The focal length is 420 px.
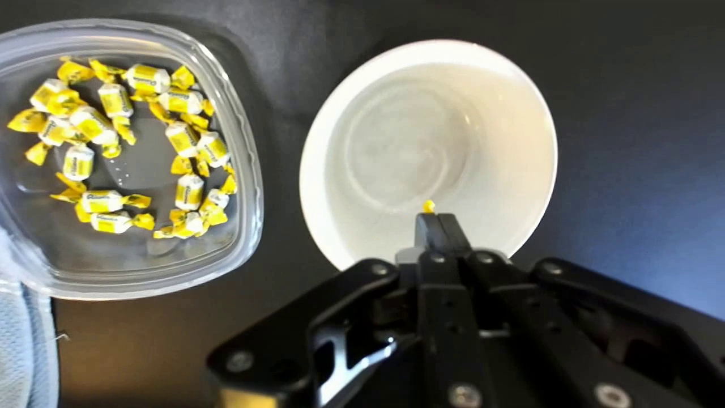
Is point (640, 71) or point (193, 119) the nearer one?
point (193, 119)

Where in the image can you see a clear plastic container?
(249, 181)

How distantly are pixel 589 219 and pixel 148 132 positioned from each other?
1.208 ft

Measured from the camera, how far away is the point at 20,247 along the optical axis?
0.311 meters

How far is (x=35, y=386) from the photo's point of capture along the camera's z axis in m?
0.363

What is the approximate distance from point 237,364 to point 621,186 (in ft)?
1.230

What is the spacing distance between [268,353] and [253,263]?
275mm

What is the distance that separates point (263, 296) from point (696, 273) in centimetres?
41.8

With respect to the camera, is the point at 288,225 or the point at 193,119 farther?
the point at 288,225

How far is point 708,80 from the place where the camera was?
33.2 cm

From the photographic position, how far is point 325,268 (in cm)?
36.2

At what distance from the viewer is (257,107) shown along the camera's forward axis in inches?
11.93

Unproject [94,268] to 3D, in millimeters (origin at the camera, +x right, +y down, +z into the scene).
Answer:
(-214, 50, 329)

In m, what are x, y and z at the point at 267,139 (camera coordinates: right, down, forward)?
(-0.073, -0.050, 0.313)

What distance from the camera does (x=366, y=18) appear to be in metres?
0.288

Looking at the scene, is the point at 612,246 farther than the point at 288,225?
Yes

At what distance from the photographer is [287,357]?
3.46 inches

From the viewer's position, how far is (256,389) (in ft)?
0.272
